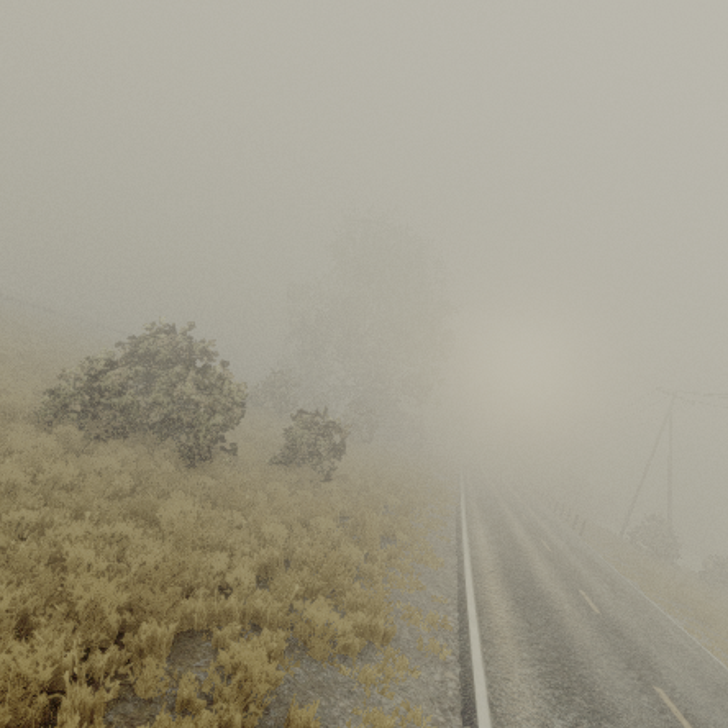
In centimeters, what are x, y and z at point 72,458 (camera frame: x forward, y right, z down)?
(1206, -619, 202)

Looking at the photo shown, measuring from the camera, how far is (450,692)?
743 cm

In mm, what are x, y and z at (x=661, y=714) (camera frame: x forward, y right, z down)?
(8487, 4994, 5839)

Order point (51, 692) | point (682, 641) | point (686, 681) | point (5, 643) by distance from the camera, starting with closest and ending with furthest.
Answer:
point (5, 643) < point (51, 692) < point (686, 681) < point (682, 641)

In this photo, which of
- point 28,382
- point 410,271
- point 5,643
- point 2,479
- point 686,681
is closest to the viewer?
point 5,643

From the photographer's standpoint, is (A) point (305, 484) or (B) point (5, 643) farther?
(A) point (305, 484)

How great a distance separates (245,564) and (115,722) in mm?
3836

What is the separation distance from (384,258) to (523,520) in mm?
24955

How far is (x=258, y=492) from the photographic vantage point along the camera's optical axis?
13.5m

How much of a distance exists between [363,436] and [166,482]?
26735 millimetres

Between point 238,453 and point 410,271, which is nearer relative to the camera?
point 238,453

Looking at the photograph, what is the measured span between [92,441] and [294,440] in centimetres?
620

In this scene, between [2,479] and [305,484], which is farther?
[305,484]

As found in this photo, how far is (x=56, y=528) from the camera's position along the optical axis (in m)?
8.21

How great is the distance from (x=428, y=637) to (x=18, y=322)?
102 ft

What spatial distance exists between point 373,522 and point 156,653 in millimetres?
7920

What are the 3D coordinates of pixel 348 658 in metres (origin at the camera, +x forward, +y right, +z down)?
(7.49, -0.17, 4.09)

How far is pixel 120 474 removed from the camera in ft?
38.3
